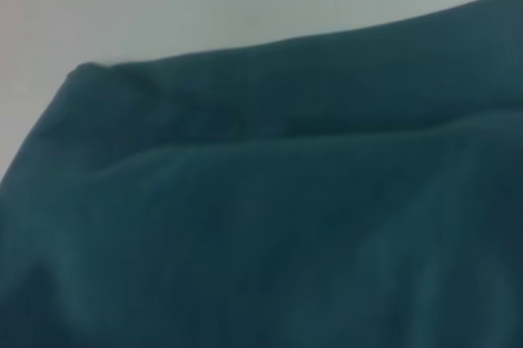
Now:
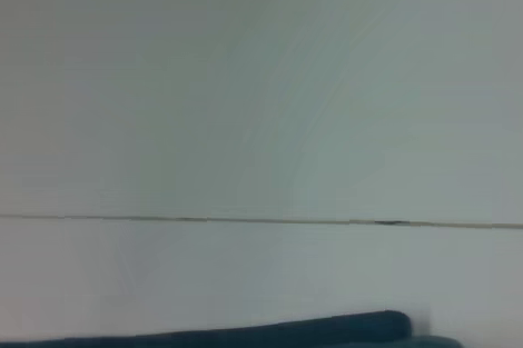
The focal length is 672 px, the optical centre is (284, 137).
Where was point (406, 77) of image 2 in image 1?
out of view
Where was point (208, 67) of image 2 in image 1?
out of view
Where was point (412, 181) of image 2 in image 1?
out of view
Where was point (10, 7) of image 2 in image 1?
out of view
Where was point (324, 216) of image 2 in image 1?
out of view
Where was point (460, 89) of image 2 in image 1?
out of view
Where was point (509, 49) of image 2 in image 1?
out of view
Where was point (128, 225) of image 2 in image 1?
out of view
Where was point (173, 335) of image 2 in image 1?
[281, 43]
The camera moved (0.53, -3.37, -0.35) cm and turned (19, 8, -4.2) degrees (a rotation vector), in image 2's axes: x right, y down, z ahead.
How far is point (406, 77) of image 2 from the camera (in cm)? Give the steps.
In image 1: out of view, so can't triangulate
Estimated depth ~ 41.0 cm
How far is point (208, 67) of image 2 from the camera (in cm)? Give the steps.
In image 1: out of view, so can't triangulate
Estimated depth ~ 47.2 cm
